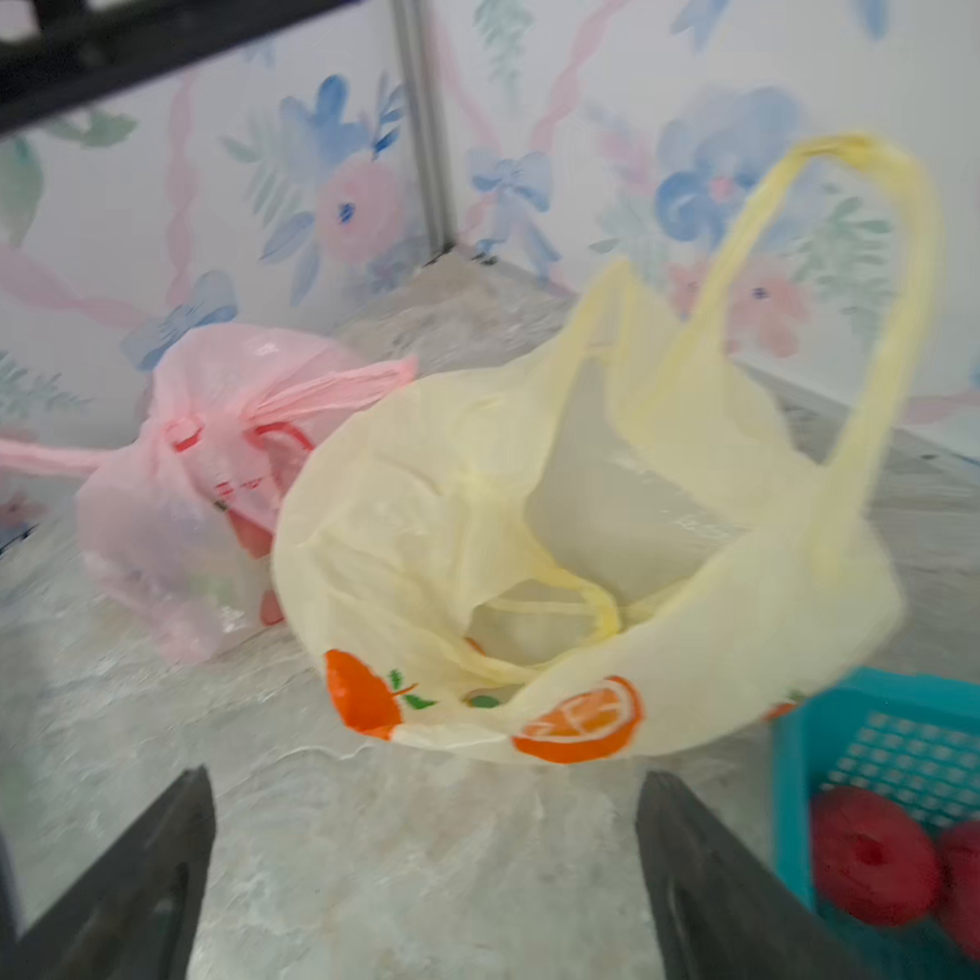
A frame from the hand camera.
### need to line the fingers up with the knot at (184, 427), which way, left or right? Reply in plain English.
To grasp the knot at (184, 427), the jaws have to slide left.

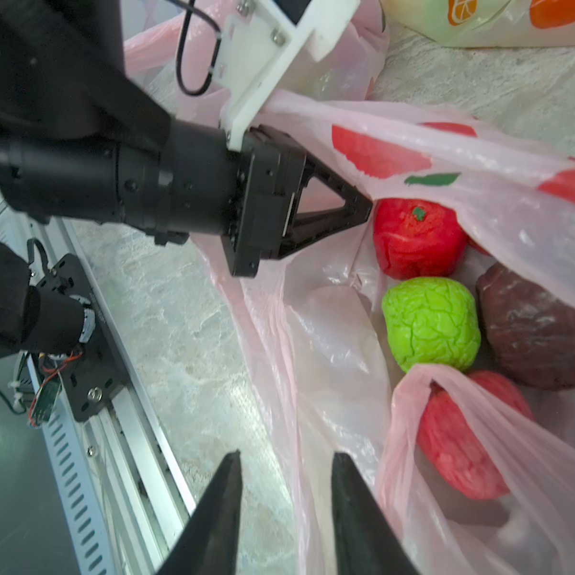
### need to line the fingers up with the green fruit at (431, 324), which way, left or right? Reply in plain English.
To grasp the green fruit at (431, 324), the jaws have to slide right.

